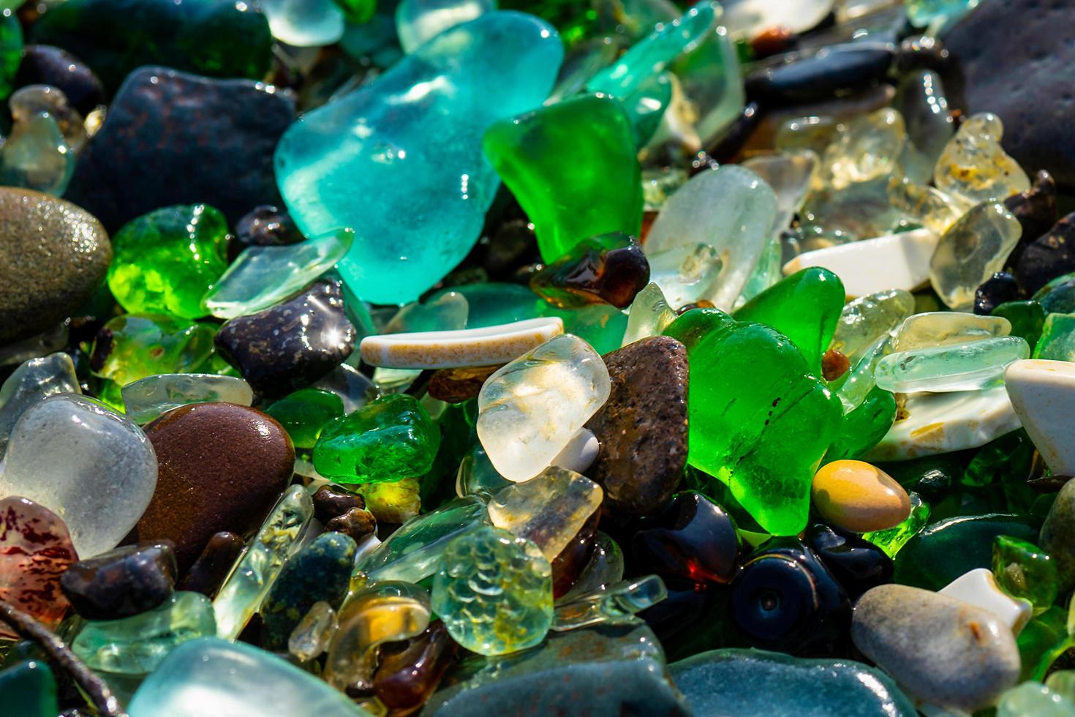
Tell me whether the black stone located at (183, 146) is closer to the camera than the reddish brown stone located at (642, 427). no
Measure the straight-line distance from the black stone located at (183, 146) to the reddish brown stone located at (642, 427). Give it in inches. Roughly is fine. 4 inches
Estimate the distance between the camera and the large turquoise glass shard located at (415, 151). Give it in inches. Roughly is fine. 8 inches
